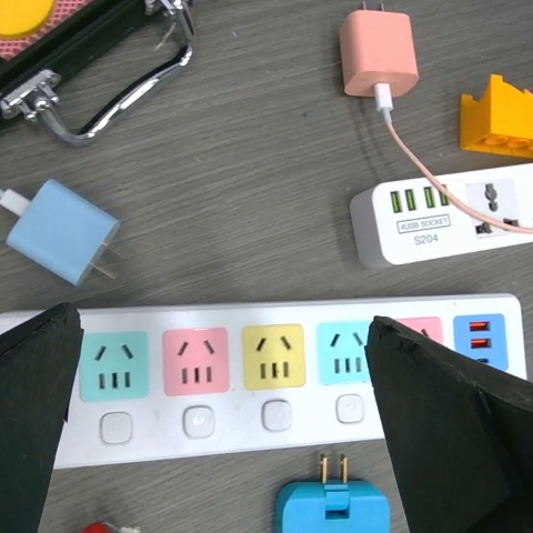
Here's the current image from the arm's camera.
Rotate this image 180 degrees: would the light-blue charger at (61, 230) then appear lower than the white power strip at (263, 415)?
yes

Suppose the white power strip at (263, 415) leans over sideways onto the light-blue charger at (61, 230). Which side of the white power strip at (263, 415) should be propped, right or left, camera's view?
left

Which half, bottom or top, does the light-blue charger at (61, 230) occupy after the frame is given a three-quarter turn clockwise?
bottom

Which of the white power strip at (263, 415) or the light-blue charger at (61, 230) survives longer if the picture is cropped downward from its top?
the white power strip

